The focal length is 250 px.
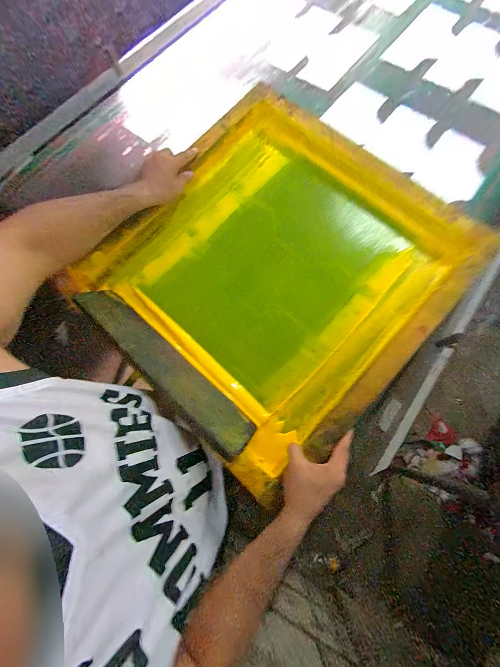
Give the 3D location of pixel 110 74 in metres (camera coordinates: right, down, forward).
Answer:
(-0.447, -0.822, 0.896)

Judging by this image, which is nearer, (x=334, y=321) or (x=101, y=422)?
(x=101, y=422)

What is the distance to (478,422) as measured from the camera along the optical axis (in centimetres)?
72.3

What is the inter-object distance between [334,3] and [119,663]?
1868 millimetres

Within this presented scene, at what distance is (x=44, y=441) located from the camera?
0.641 ft

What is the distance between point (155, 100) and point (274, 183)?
2.806 ft

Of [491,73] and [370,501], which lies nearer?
[370,501]

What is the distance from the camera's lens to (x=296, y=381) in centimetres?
47.8

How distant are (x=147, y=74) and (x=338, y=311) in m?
1.165

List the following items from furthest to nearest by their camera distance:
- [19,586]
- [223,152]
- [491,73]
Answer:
[491,73], [223,152], [19,586]

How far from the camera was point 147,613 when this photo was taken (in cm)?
18.3

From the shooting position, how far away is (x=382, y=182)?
0.576 meters

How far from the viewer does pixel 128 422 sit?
0.960ft

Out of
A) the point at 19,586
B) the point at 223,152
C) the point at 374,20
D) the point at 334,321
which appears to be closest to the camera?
the point at 19,586

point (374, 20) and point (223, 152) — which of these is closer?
point (223, 152)

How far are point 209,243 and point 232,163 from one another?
224mm

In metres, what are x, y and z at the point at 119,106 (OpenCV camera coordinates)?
(-0.429, -0.737, 0.907)

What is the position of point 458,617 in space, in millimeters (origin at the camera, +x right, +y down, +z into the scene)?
(352, 480, 369)

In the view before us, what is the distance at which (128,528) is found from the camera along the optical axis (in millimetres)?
213

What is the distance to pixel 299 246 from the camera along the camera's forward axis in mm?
573

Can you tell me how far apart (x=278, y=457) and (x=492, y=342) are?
2.629 ft

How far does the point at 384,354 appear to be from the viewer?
447 mm

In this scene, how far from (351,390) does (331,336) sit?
120 millimetres
